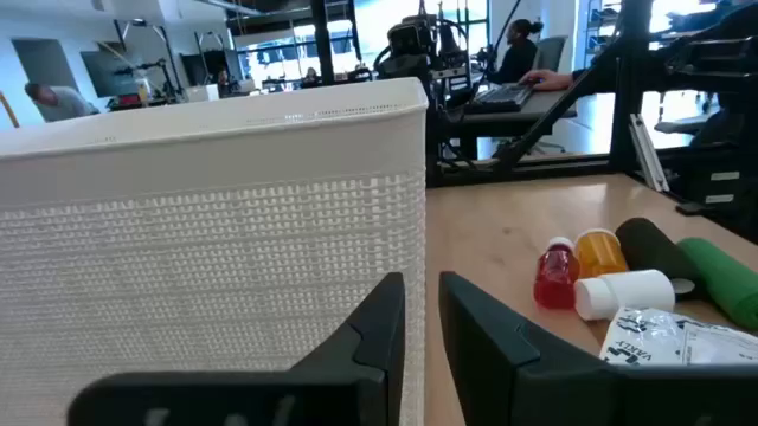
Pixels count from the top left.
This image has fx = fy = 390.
With image rows numbered from the top starting at zero, is the row number of the white printed packet seen at x=654, y=337 smaller than that of the bottle seen at x=559, y=264? -> no
Seen from the camera, would moving rightward make the gripper's sideways miss of the white printed packet seen at x=654, y=337 worse? -> no
If you swept your gaze across the photo from one side edge to the other, which edge, left or right, should you start from to reach the white cylinder seen at x=641, y=289 as early as possible? -> right
Which side of the white cylinder seen at x=641, y=289 do I nudge, left or right, so it ends up farther from the middle of the image? -> left
To push the white printed packet seen at x=654, y=337 off the nearer of the photo's left and right edges, which side of it do I poke, right or left? -> left
Should a hand pushing the bottle seen at x=559, y=264 toward the gripper rest on its left side, camera's view? -> no
